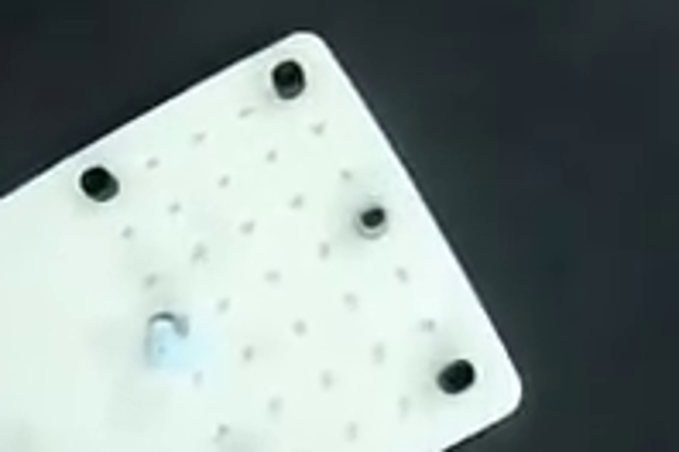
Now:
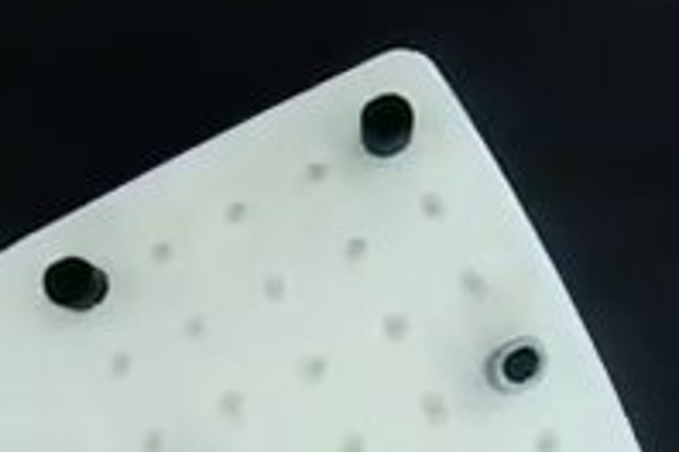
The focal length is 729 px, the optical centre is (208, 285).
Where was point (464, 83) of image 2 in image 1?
[346, 52]
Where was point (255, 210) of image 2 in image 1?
[210, 136]
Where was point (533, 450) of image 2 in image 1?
[392, 277]
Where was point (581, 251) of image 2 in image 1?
[421, 153]
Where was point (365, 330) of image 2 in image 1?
[278, 205]
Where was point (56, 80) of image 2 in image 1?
[80, 60]
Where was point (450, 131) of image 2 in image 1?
[330, 82]
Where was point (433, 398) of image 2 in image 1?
[323, 246]
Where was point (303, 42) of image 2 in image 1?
[240, 30]
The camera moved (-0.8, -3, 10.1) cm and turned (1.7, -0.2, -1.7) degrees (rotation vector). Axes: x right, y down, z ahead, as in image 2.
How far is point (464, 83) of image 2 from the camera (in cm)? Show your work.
Match in image 1: (346, 52)
Lens distortion: too large to triangulate
Estimated depth ≈ 16.9 cm
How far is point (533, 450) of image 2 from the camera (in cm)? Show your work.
Match in image 1: (392, 277)
Lens distortion: too large to triangulate
Estimated depth ≈ 14.6 cm
